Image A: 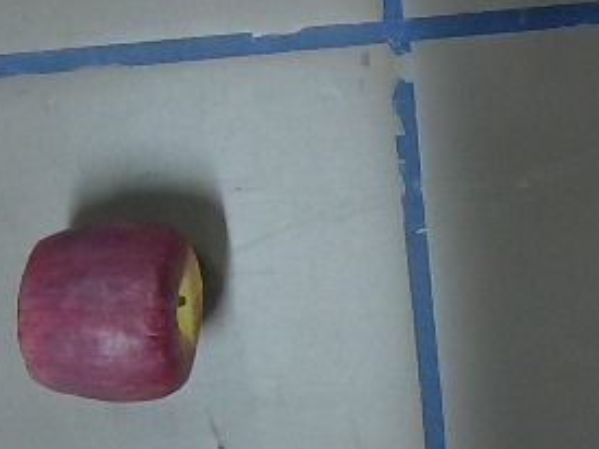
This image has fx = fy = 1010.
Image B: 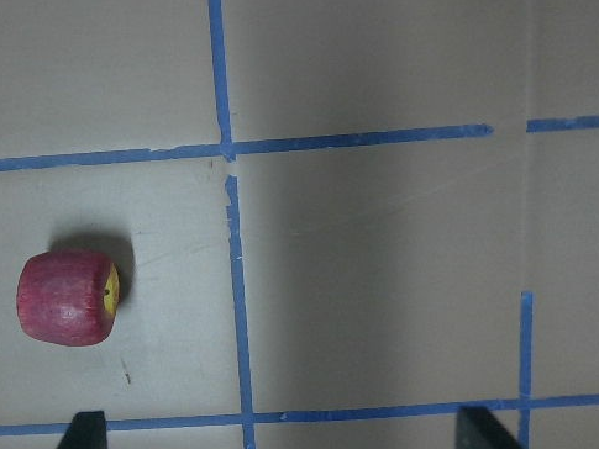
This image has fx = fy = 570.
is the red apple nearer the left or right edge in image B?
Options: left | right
left
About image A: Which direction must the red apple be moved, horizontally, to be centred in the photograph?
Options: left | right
right
